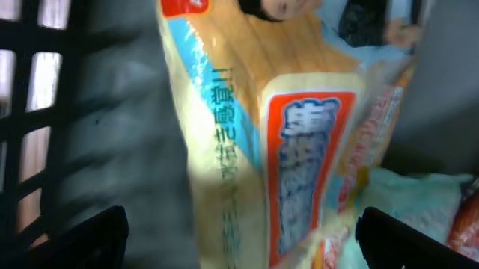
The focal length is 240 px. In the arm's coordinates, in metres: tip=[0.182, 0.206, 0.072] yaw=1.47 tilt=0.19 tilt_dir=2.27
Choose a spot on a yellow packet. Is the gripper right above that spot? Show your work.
Yellow packet: at (239, 149)
Where the gripper would land: (237, 215)
Error right in the picture ≈ 0.000 m
Error up in the picture ≈ 0.029 m
Picture right, in the arm's axes = (cos(yaw), sin(yaw)) = (cos(1.47), sin(1.47)) = (0.101, 0.995)
Picture up, in the arm's axes = (-sin(yaw), cos(yaw)) = (-0.995, 0.101)
Move = error right * picture right + error up * picture up = 0.000 * (0.101, 0.995) + 0.029 * (-0.995, 0.101) = (-0.029, 0.003) m
Target = tip + move = (0.182, 0.206) + (-0.029, 0.003) = (0.153, 0.209) m
Length of the move = sqrt((-0.029)^2 + 0.003^2) = 0.029 m
Lined up (within 0.02 m)? 0.029 >= 0.02, so no
